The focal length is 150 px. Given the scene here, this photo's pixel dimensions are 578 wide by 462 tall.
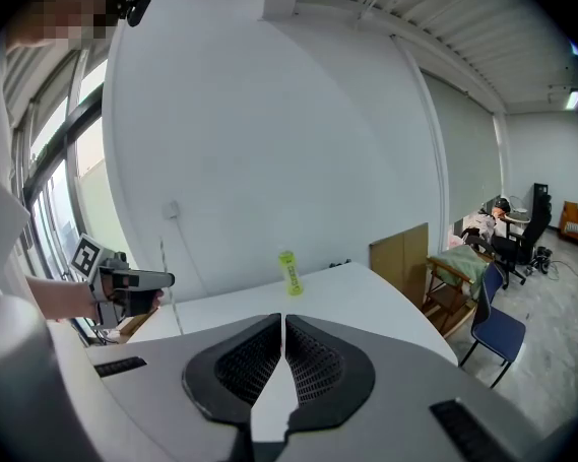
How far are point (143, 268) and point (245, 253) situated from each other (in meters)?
0.65

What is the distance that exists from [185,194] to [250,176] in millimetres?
350

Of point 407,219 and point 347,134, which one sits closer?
point 347,134

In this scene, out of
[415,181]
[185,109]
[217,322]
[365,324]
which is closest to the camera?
[365,324]

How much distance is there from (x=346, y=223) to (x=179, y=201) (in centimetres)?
93.0

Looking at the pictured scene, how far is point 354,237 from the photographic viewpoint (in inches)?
35.28

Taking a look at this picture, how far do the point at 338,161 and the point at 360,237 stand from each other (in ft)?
1.52

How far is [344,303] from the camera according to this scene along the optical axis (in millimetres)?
486

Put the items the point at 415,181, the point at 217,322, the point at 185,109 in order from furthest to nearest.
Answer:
the point at 415,181, the point at 185,109, the point at 217,322

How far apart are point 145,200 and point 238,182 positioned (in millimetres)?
536

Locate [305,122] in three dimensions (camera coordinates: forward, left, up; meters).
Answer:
(0.717, -0.087, 0.572)

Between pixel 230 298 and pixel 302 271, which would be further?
pixel 302 271

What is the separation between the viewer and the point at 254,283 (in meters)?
0.84

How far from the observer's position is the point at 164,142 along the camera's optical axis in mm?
609

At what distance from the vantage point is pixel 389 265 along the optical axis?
976mm

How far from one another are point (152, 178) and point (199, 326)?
30.63 inches

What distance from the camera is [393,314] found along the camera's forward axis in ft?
1.23

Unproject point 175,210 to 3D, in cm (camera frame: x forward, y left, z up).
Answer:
(67.9, 58.4, 11.1)

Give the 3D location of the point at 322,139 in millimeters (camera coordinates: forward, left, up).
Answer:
(750, -180, 489)

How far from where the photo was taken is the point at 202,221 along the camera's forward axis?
729mm

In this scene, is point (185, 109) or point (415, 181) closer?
point (185, 109)

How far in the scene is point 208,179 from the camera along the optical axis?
695 millimetres

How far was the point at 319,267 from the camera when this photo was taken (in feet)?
2.93
